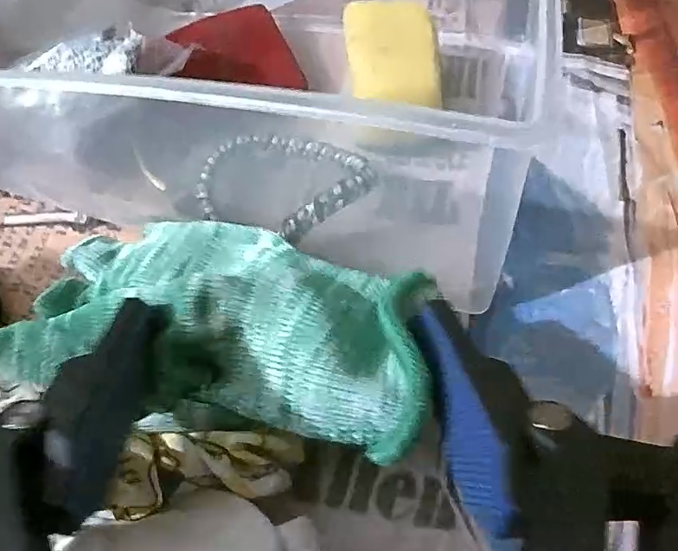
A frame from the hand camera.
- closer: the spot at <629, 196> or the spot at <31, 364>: the spot at <31, 364>
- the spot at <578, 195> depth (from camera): 172 millimetres
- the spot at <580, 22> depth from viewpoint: 230 millimetres
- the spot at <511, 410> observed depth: 84 millimetres
